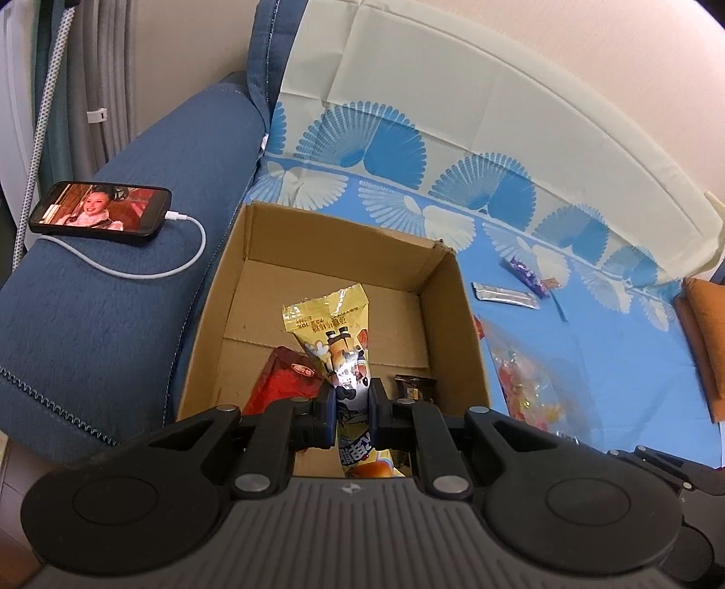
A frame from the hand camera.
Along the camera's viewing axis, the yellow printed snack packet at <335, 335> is 5.6 in out.
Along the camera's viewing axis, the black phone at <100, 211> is 10.1 in out.
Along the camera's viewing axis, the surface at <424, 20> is 18.0 in out.
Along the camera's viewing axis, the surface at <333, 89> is 21.6 in out.
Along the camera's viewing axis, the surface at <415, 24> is 18.3 in out.
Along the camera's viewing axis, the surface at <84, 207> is 9.8 in out.
